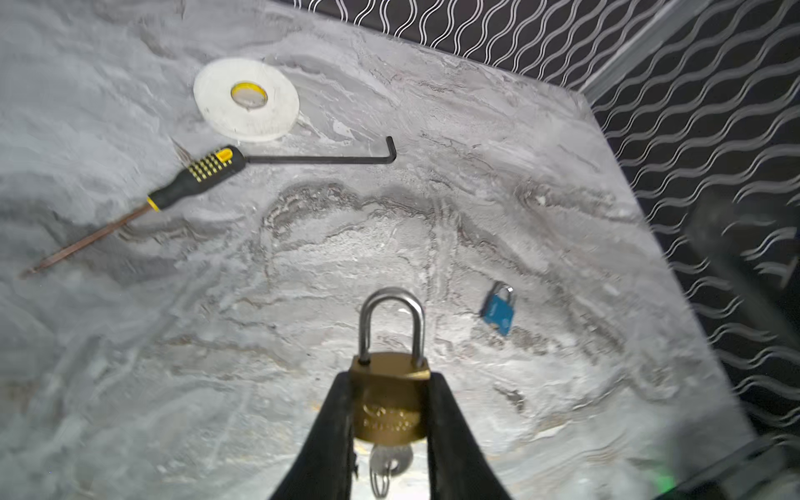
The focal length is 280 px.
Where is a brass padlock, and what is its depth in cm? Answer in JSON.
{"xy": [390, 377], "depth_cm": 8.4}
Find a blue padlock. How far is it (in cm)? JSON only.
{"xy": [498, 309], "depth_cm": 35.5}
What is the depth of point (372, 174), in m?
0.38
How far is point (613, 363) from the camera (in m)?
0.41
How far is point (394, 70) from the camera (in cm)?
48.6
